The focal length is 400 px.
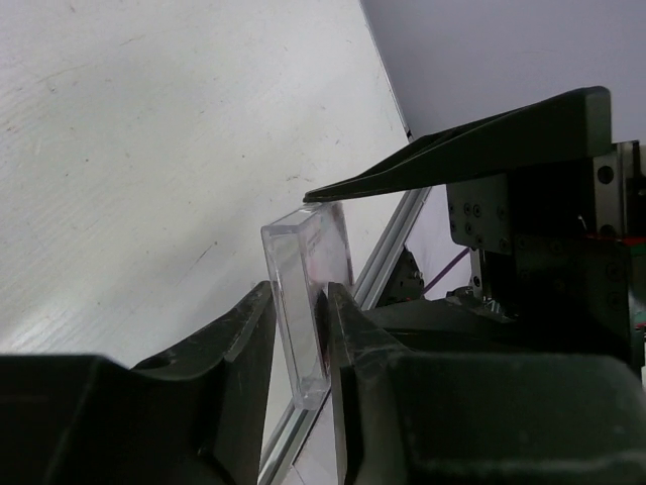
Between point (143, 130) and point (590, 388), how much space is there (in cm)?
26.3

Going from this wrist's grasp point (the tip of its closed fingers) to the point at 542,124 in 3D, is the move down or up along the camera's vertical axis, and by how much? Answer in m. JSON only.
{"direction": "up", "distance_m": 0.056}

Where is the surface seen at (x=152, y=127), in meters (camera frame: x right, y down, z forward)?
(-0.103, -0.075, 0.249)

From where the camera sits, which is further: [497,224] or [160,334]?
[160,334]

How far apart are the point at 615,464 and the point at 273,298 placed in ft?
0.37

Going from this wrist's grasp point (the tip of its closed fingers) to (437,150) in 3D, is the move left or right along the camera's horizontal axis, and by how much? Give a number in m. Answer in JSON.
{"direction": "right", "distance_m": 0.054}

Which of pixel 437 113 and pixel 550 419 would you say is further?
pixel 437 113

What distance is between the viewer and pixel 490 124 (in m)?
0.14

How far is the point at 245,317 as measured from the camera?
0.345 ft

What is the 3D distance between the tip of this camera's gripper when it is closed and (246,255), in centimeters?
16.8

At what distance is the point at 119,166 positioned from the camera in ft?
0.76

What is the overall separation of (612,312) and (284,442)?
0.28 metres

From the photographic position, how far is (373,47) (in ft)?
1.55

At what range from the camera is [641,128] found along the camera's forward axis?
47.0cm

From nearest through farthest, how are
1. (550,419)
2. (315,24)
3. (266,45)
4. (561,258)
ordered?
(550,419)
(561,258)
(266,45)
(315,24)

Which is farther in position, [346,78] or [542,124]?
[346,78]

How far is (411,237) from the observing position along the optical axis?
538 mm

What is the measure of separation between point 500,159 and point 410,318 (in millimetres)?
83

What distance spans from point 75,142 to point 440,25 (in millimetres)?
449

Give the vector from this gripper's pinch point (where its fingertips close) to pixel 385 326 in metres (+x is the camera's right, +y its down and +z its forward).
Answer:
(0.037, 0.020, 0.031)

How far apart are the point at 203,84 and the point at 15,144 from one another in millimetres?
128

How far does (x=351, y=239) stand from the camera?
428 mm

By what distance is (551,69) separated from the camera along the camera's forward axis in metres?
0.47

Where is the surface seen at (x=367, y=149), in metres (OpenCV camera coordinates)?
(0.061, -0.112, 0.459)

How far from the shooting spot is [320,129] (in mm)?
388

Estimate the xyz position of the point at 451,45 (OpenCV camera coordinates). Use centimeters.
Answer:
(17.2, -25.3, 49.6)

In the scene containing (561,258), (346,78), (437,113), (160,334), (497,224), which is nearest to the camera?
(561,258)
